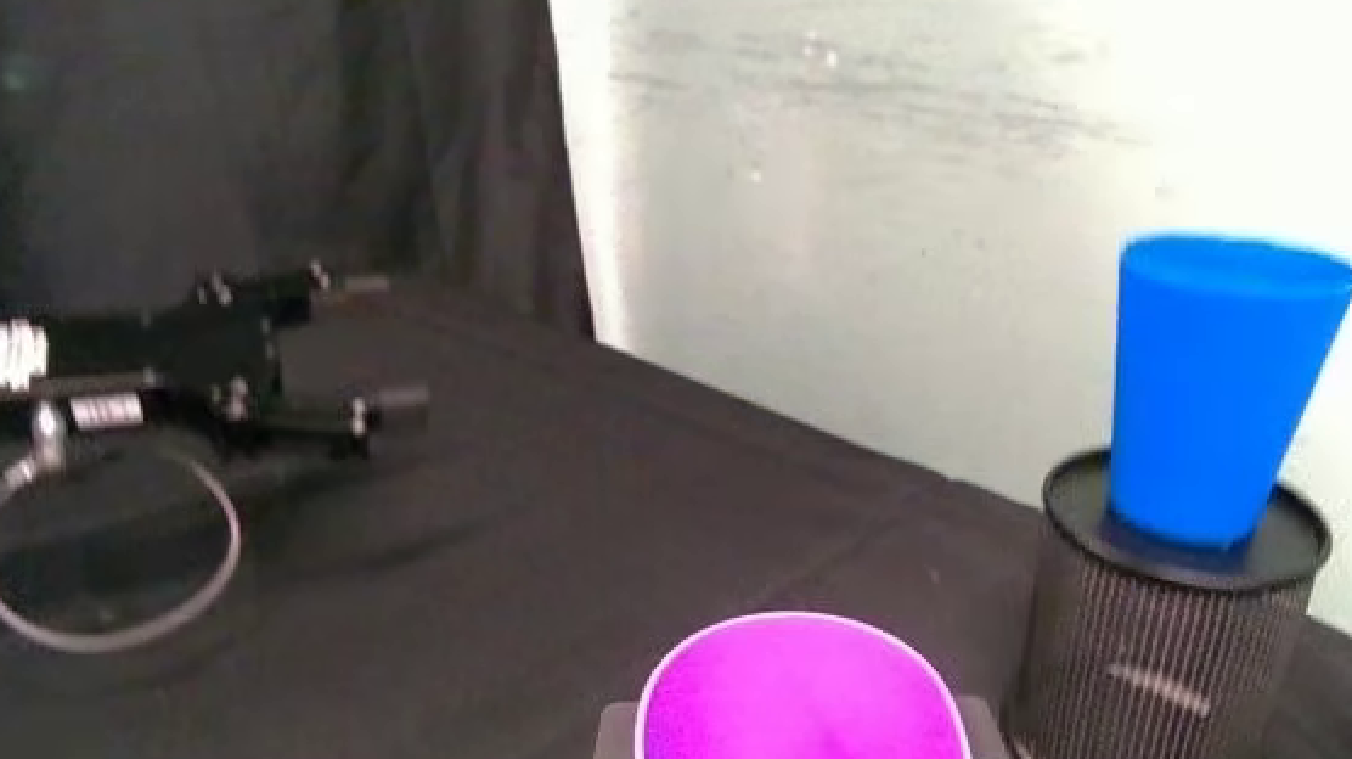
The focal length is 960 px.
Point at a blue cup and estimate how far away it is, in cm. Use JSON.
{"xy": [1226, 322], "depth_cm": 25.1}
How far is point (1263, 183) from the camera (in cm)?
62.8
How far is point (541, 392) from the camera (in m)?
0.626
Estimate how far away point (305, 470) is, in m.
0.527
